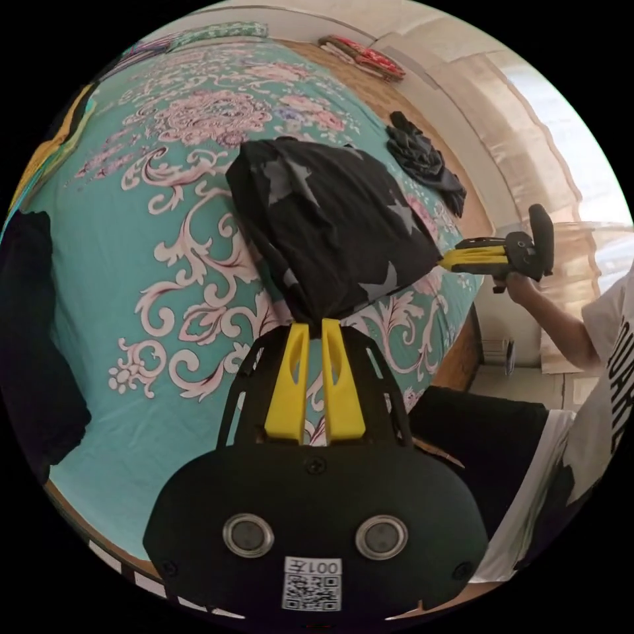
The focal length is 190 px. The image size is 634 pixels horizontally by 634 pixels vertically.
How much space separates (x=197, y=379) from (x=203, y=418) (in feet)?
0.105

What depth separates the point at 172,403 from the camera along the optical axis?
0.363ft

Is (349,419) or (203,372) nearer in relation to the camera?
(349,419)

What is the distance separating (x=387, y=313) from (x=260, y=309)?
0.136 meters

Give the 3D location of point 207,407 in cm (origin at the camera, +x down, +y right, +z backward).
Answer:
(6.6, -8.9, -12.2)

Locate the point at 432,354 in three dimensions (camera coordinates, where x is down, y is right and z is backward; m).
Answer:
(0.043, 0.159, -0.234)

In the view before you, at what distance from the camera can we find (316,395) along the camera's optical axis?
0.156m

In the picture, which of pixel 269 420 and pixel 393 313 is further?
pixel 393 313

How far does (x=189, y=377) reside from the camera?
119mm

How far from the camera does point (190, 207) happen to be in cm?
12.1

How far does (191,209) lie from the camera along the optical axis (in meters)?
0.121

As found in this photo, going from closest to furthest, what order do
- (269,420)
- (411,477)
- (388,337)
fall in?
1. (411,477)
2. (269,420)
3. (388,337)

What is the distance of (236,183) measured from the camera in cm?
13.0

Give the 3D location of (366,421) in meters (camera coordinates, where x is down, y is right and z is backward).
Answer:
(0.037, 0.018, -0.065)

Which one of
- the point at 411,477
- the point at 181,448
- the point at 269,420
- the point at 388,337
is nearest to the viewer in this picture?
the point at 411,477

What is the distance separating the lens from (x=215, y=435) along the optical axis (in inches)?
4.75

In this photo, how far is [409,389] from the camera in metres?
0.209

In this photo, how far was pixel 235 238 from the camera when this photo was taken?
0.140 m

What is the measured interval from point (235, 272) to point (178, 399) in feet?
0.367

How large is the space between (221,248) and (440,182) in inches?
19.11

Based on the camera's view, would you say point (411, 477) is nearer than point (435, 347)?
Yes

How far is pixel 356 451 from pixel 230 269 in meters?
0.148

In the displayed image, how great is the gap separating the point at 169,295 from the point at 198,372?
0.064 m
